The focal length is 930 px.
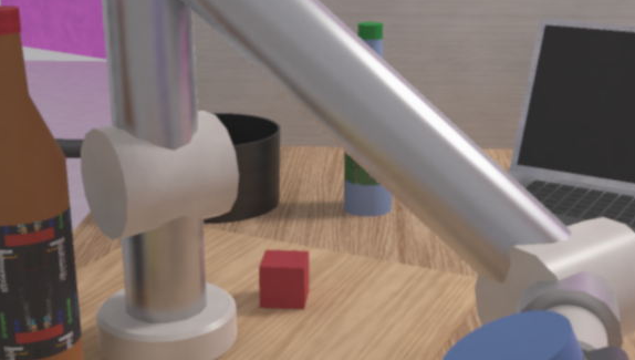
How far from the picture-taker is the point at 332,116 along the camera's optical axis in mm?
669

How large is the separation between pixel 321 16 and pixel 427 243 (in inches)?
17.27

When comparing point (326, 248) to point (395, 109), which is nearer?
point (395, 109)

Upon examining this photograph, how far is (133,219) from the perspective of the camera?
2.381 feet

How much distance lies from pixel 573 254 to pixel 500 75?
0.777 m

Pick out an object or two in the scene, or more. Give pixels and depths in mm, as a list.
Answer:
- cube (283, 279): 875 mm
- bottle (19, 230): 679 mm

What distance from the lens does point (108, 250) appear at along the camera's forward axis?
40.66 inches

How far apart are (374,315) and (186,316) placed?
18.5cm

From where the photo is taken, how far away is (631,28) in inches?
47.94

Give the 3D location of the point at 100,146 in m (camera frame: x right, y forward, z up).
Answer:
(-0.172, 0.740, 0.026)

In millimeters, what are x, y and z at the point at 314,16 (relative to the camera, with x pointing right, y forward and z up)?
(-2, 672, 119)

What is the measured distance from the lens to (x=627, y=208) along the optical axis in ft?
3.671

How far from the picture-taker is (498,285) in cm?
66.3

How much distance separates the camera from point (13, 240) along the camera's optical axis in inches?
26.79

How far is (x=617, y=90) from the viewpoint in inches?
47.80

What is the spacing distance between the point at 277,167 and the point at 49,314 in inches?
19.10
